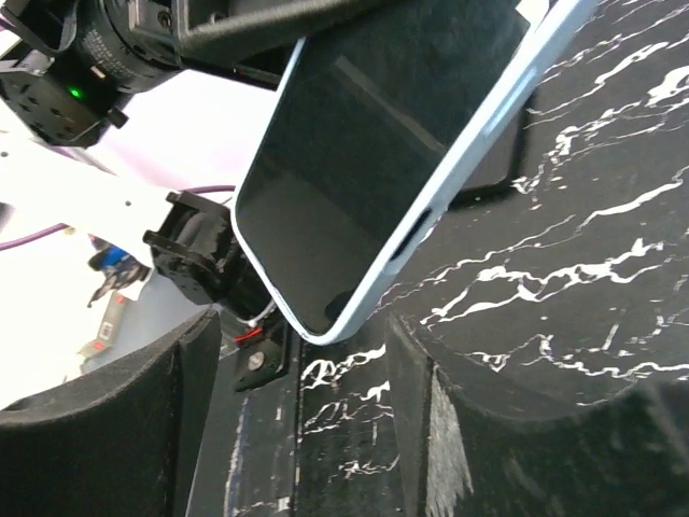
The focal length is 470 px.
Q: Which direction and how far sideways to align the fingertips with the phone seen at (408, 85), in cm? No need to be exact. Just the number. Use signs: + is right.
A: 3
Q: What is the projected distance from the fingertips to the phone along the approach direction, in cm? No need to be exact. Just the number.
A: 3
